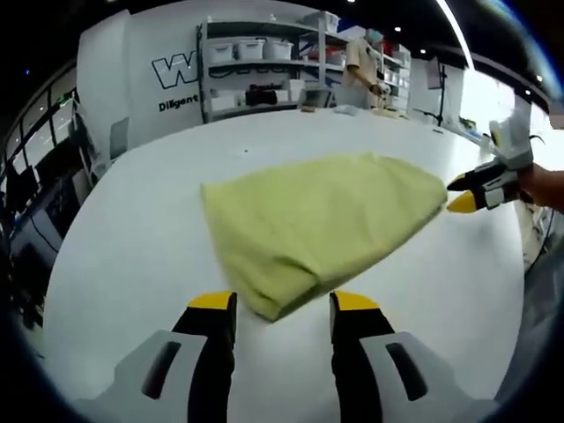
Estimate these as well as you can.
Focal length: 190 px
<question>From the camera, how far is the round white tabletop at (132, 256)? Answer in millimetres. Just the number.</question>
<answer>165</answer>
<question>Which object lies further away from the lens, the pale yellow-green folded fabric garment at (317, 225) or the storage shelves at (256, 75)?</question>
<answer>storage shelves</answer>
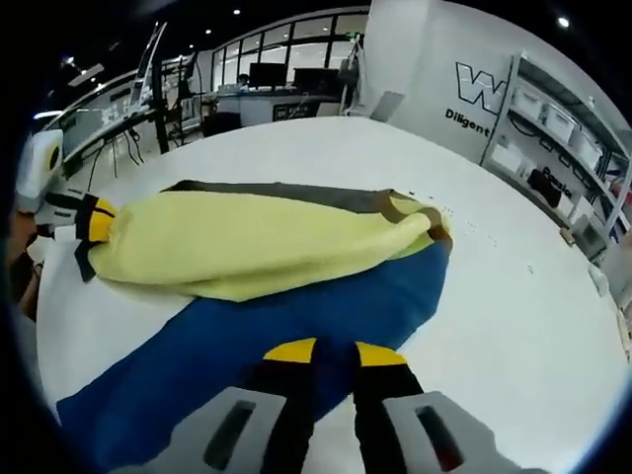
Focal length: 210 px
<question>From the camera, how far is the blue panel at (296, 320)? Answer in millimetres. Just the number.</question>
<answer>125</answer>
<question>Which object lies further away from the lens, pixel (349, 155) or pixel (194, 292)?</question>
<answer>pixel (349, 155)</answer>
